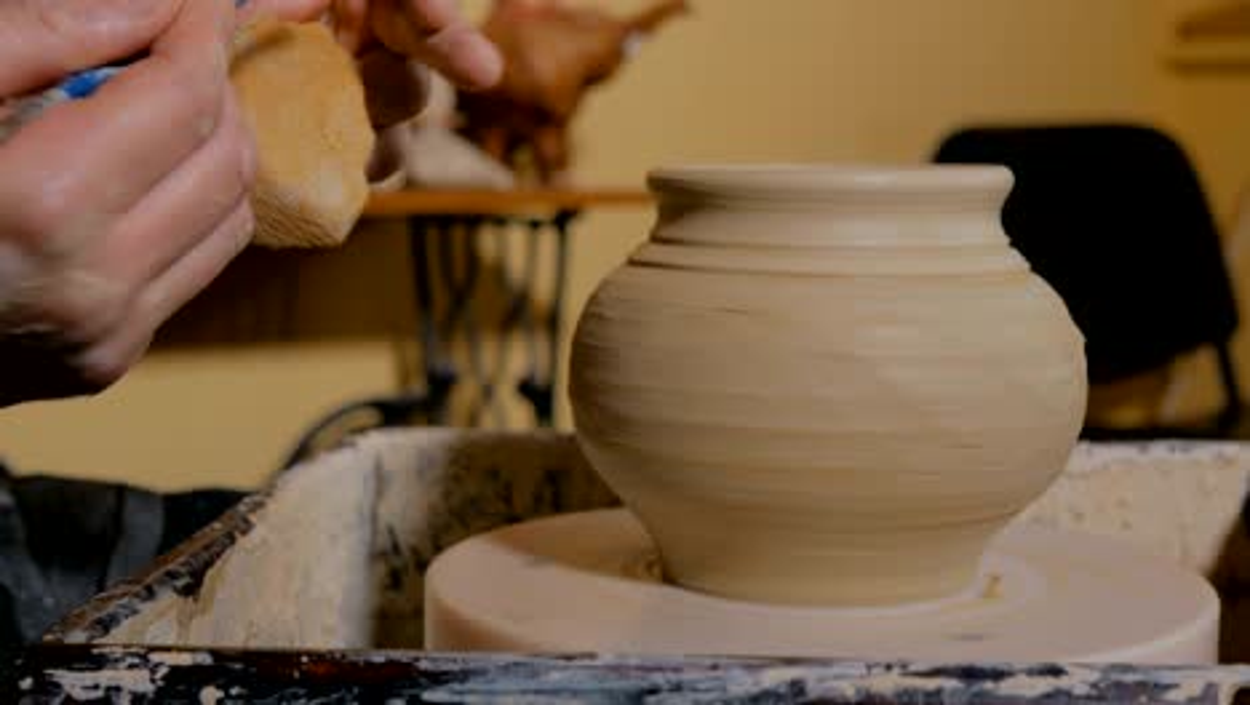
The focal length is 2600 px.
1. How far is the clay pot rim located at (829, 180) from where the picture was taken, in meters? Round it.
0.87
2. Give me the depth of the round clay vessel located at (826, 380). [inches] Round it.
34
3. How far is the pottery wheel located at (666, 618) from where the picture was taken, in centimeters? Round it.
88
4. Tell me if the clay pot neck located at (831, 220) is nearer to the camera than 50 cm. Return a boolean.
False
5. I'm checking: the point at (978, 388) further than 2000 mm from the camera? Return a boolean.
False
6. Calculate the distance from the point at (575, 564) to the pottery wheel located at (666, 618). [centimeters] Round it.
7
